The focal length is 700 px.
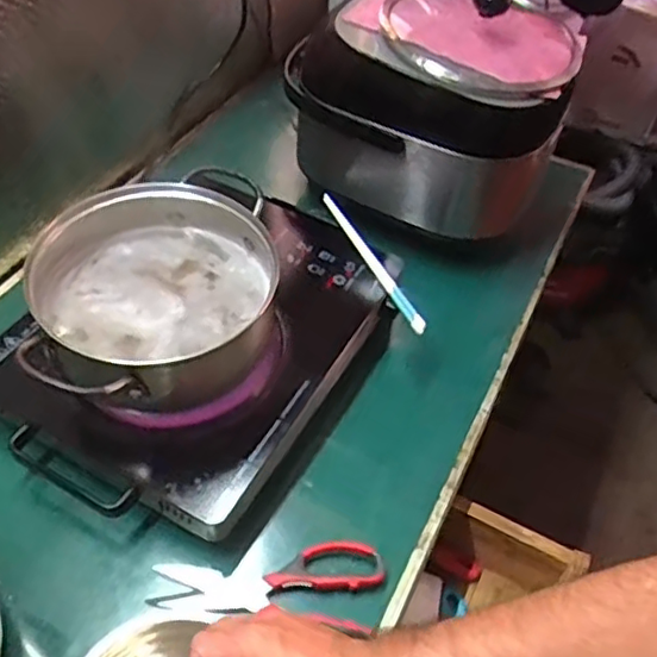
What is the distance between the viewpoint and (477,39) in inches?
34.99

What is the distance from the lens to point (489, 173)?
2.714 feet

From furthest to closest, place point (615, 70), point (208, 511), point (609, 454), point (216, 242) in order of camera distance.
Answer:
point (615, 70), point (609, 454), point (216, 242), point (208, 511)

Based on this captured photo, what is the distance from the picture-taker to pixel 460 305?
0.883 meters

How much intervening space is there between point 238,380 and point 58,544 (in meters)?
0.225

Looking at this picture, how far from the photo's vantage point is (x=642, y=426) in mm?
1733

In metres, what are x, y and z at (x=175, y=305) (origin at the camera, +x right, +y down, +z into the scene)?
(-0.149, -0.023, 0.680)

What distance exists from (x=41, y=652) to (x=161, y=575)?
0.364 ft

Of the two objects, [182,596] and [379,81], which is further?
[379,81]

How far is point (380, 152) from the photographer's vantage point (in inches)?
34.42

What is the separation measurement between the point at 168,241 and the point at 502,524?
0.479 m

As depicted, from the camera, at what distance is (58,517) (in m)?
0.701

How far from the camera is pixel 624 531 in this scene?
168.8 cm

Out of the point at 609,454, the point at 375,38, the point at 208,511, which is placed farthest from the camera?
the point at 609,454

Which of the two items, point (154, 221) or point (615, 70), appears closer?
point (154, 221)

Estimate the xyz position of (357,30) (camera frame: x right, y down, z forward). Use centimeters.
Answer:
(3.5, -35.5, 81.8)

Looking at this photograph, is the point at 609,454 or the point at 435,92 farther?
the point at 609,454

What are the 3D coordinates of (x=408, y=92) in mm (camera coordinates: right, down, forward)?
(97, -285, 830)

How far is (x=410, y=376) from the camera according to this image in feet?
2.738

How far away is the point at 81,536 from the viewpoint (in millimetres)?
684

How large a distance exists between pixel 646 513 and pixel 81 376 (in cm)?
149.8

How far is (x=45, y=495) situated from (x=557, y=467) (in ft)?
4.215

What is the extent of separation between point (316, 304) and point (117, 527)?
20.85 inches
